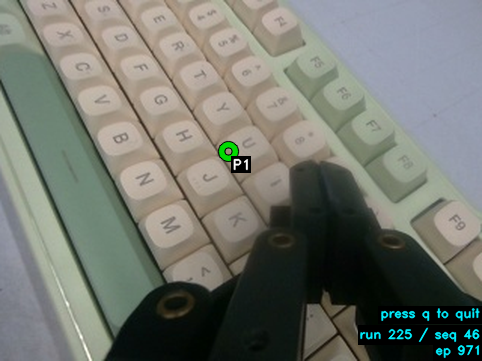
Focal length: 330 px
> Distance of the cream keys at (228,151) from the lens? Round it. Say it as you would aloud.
five inches
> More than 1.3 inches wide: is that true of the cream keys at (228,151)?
no
